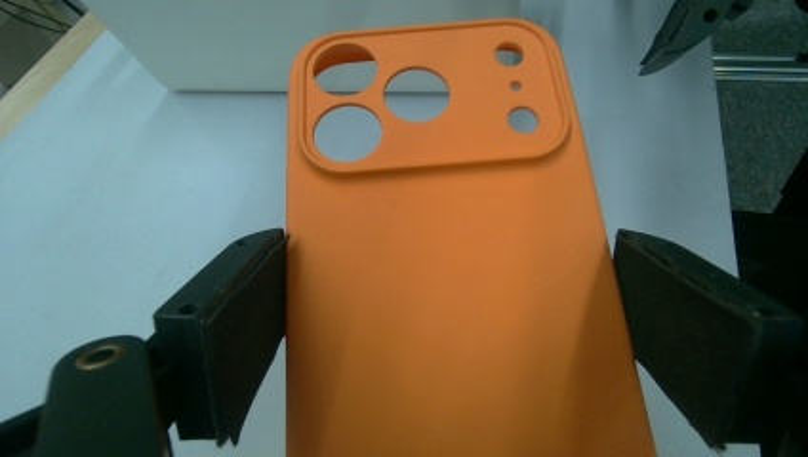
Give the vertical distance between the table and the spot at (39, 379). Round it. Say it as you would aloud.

Zero centimetres.

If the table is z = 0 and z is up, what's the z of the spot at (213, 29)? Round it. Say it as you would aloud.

Five centimetres.

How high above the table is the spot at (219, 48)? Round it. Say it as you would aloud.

Four centimetres.

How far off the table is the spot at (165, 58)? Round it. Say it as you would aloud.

Three centimetres.

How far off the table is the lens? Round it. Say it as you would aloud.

Nineteen centimetres.

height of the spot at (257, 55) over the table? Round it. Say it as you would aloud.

Four centimetres.

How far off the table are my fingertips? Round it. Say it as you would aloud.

Nine centimetres.

